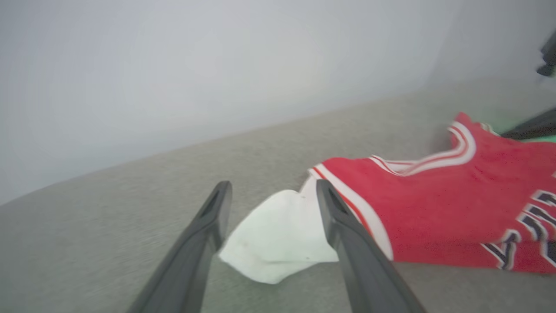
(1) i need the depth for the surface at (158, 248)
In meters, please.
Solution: 0.194 meters
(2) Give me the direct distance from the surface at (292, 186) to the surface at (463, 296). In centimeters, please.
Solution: 16.1 centimeters
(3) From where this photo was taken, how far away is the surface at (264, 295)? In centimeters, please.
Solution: 16.0 centimeters
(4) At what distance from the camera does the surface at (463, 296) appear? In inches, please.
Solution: 5.8 inches
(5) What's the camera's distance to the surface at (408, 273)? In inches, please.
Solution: 6.4 inches
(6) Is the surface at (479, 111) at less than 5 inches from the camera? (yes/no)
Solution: no
